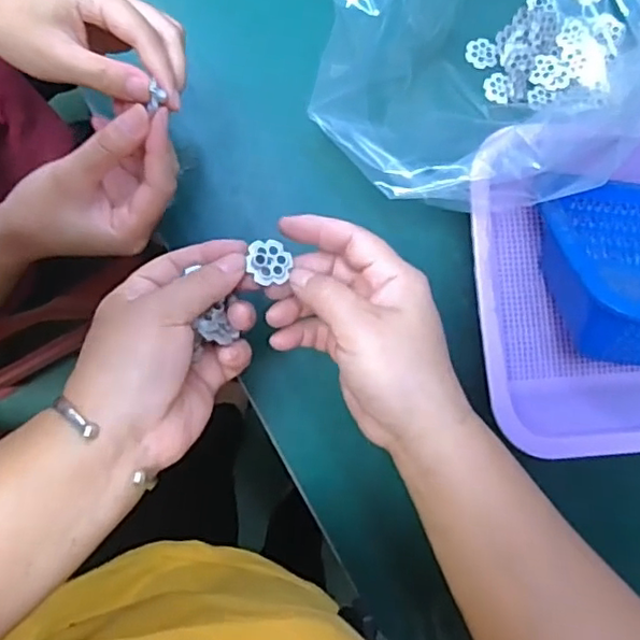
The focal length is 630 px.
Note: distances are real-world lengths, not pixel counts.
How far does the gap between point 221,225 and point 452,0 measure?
258mm

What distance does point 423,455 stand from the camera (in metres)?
0.301

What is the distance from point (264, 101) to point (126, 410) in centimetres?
30.1

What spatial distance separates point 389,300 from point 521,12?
0.335 meters

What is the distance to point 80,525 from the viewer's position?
0.271 meters

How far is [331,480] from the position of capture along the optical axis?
0.499 m

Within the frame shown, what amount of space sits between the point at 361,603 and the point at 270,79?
15.92 inches

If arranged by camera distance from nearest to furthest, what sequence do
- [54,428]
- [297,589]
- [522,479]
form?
[54,428], [522,479], [297,589]

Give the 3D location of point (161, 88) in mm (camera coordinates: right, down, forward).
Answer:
(-83, -121, 313)

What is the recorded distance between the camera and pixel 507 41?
1.623 ft

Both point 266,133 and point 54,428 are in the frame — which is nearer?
point 54,428

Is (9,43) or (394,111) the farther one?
(394,111)

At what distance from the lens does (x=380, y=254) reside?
0.321 meters

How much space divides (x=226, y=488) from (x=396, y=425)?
52.5cm

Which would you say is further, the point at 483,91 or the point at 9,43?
the point at 483,91

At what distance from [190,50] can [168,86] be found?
7.14 inches

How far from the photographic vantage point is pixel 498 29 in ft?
1.633

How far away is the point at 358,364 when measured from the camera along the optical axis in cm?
29.5

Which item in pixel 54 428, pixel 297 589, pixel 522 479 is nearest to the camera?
pixel 54 428

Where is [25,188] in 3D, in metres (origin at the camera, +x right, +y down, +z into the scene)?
(-0.161, -0.072, 0.333)

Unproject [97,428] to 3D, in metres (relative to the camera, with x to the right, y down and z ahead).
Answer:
(-0.093, 0.044, 0.267)

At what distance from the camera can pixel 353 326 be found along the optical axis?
0.295 metres

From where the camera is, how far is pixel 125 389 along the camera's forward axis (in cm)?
27.4
